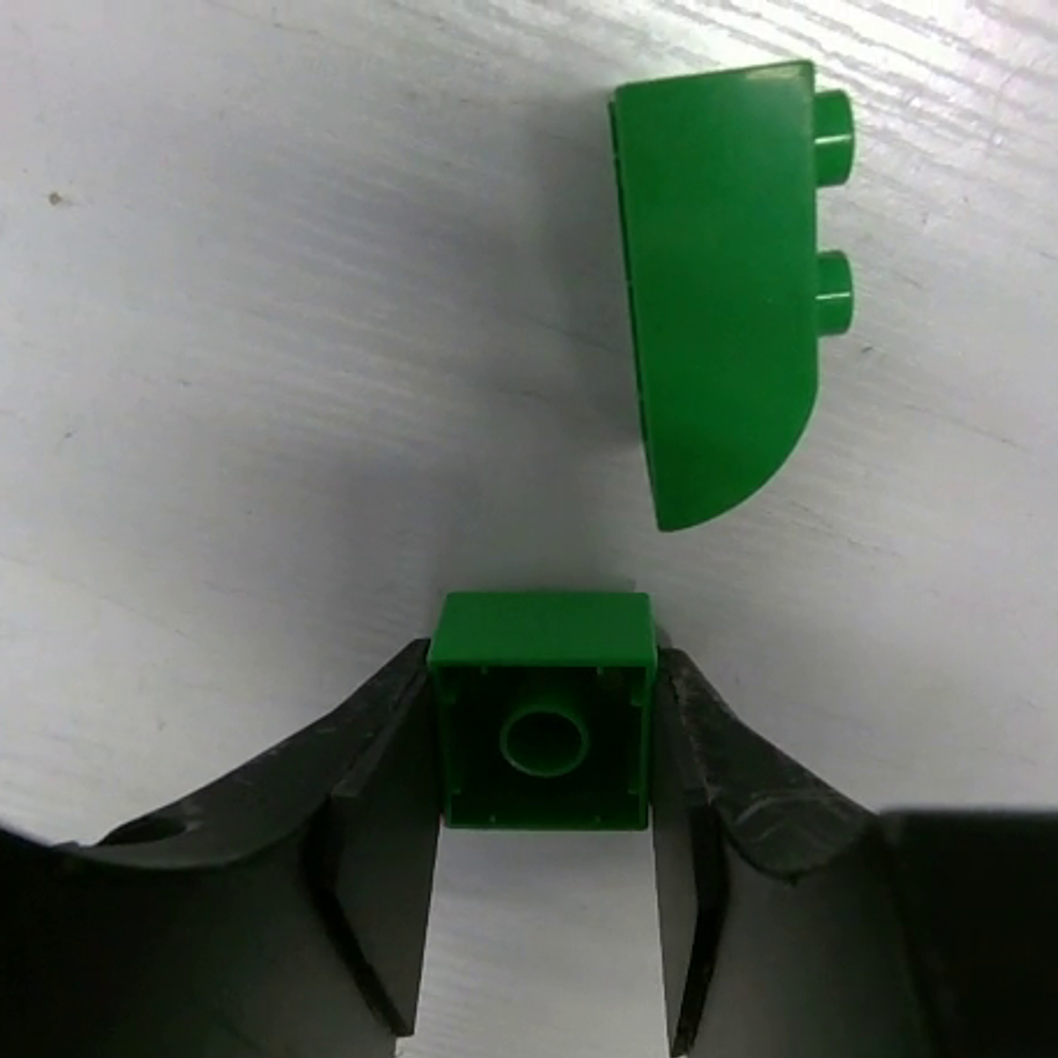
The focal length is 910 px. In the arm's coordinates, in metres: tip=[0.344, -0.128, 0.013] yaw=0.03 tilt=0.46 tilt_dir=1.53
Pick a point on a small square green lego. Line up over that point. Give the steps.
Small square green lego: pixel (547, 741)
Going straight down, the gripper lands at: (549, 666)
Error right in the picture: about 0.000 m
Error up in the picture: about -0.002 m
Picture right, in the arm's axes = (cos(yaw), sin(yaw)) = (cos(0.03), sin(0.03)) = (1.000, 0.030)
Picture up, in the arm's axes = (-sin(yaw), cos(yaw)) = (-0.030, 1.000)
Move = error right * picture right + error up * picture up = 0.000 * (1.000, 0.030) + (-0.002) * (-0.030, 1.000) = (0.000, -0.002) m
Goal = tip + move = (0.344, -0.128) + (0.000, -0.002) = (0.344, -0.130) m
Distance to move = sqrt(0.000^2 + (-0.002)^2) = 0.002 m
Lined up before moving (within 0.02 m)? 0.002 < 0.02, so yes
